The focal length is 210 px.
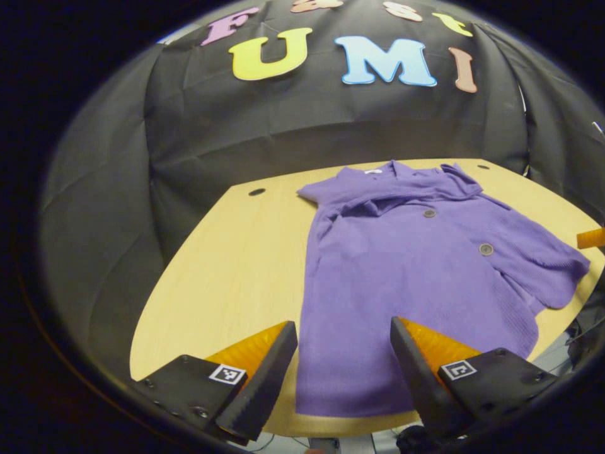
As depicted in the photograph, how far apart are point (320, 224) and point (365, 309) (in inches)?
7.75

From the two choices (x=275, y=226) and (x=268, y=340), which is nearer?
(x=268, y=340)

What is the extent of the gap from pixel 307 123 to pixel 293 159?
0.176m

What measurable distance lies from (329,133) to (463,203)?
1.906 feet

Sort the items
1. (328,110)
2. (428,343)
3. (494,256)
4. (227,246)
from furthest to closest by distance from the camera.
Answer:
(328,110) → (227,246) → (494,256) → (428,343)

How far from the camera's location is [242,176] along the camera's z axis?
85.6 cm

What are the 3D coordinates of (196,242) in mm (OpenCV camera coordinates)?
(-260, 40, 443)

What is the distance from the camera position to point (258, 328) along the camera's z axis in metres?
0.215

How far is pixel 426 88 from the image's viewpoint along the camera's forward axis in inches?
20.39

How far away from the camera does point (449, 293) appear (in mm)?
183

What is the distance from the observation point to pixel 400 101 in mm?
586

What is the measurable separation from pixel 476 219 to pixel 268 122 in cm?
78.4

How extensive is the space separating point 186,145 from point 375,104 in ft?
2.768

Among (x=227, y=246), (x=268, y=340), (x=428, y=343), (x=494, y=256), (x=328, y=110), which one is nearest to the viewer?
(x=428, y=343)

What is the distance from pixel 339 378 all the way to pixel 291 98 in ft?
2.903

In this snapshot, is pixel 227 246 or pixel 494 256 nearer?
pixel 494 256

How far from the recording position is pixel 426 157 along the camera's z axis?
0.724 metres

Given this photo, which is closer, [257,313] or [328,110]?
[257,313]

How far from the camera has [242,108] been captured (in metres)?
0.666

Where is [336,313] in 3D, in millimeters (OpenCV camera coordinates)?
(36, 112, 210)

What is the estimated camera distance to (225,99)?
0.642 meters

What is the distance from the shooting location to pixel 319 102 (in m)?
0.639

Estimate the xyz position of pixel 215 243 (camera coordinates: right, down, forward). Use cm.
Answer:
(-19.6, 3.9, 42.2)
